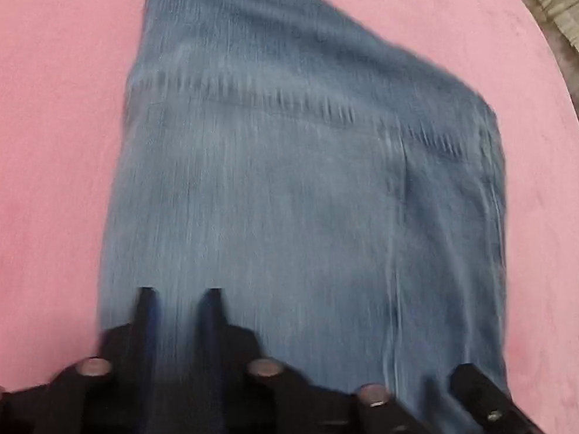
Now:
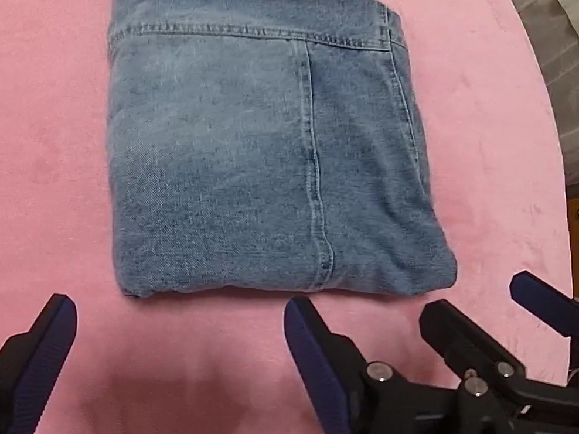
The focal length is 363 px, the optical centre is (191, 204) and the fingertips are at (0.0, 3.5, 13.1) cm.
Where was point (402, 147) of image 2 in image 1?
[491, 298]
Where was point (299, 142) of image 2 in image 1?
[383, 294]
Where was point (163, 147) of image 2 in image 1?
[198, 295]
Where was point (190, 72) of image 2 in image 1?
[248, 168]
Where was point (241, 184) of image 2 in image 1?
[305, 358]
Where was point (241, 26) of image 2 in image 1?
[323, 101]
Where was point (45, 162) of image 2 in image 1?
[9, 260]
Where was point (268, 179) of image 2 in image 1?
[341, 352]
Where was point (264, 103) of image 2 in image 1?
[344, 232]
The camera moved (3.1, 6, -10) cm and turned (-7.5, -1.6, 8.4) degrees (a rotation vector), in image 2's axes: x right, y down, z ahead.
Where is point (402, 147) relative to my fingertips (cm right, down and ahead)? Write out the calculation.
Match in image 1: (491, 298)
Lens distortion: too large to triangulate
Estimated depth ≈ 28.2 cm
Right of the camera ≈ 18.9 cm
Down from the camera ≈ -5.1 cm
From the fingertips = (right, down, depth) - fingertips = (18.9, -5.1, 28.2) - (0.0, 3.5, 13.1) = (18.9, -8.6, 15.1) cm
Between the fingers? no
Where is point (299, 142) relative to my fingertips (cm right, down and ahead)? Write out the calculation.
Match in image 1: (383, 294)
Lens distortion: too large to triangulate
Estimated depth ≈ 28.4 cm
Right of the camera ≈ 8.8 cm
Down from the camera ≈ -5.1 cm
From the fingertips = (right, down, depth) - fingertips = (8.8, -5.1, 28.4) - (0.0, 3.5, 13.1) = (8.8, -8.6, 15.3) cm
Between the fingers? no
